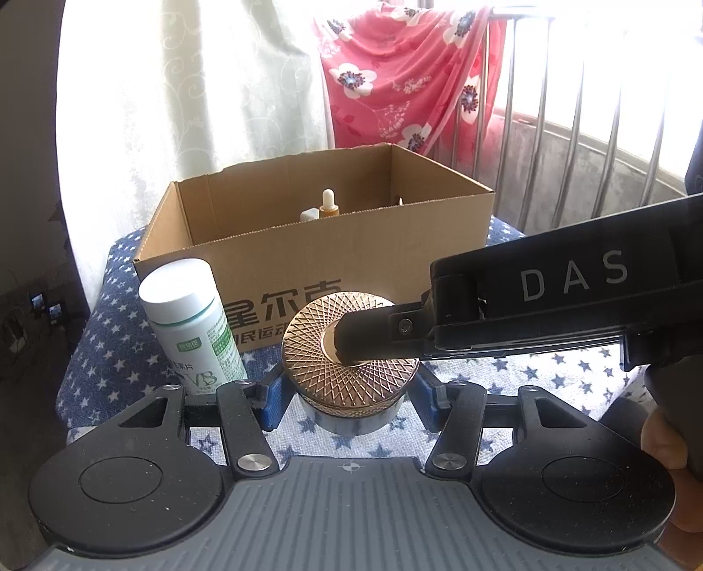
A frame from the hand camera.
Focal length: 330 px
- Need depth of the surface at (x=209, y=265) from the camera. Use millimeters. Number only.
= 213
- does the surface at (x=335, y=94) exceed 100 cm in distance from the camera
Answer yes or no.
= Yes.
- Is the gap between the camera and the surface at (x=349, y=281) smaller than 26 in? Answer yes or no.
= Yes.
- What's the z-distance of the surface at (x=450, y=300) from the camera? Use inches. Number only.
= 3
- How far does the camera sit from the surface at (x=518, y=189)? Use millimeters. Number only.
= 1132
